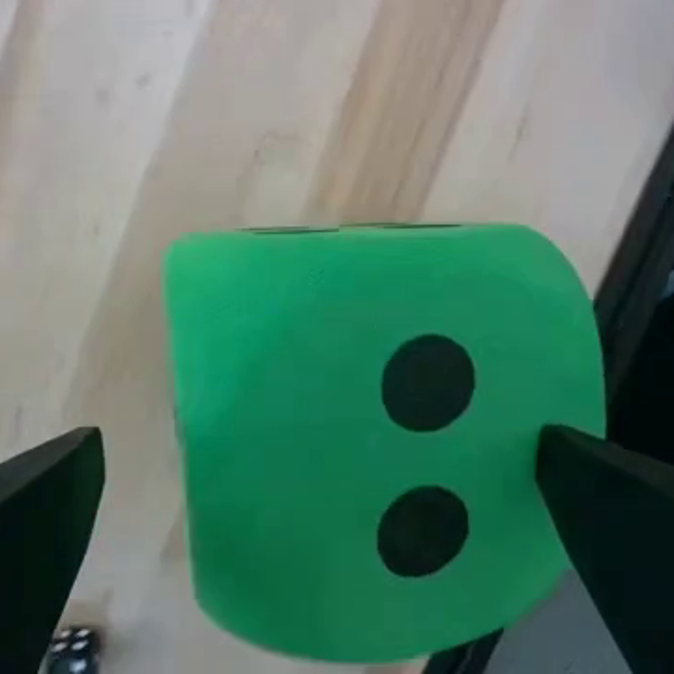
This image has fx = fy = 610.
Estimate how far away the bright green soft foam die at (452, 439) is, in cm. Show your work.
Physical span ≈ 7.7 cm
Opposite edges: (183, 452), (601, 433)
Span in the image = √((601 − 183)² + (452 − 433)²) = 418 px
Distance from the camera = focal length × physical span ÷ span in the image = 610 × 7.7 ÷ 418 = 11.2 cm
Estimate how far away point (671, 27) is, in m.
0.180
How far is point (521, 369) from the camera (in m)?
0.108
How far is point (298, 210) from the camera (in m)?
0.177
